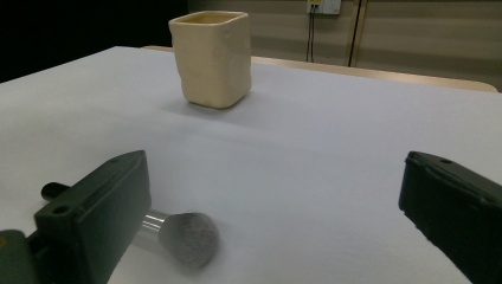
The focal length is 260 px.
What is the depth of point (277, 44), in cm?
156.1
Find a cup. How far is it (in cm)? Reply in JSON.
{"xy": [211, 56], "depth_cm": 29.9}
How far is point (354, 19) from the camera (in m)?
1.33
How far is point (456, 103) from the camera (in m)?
0.33
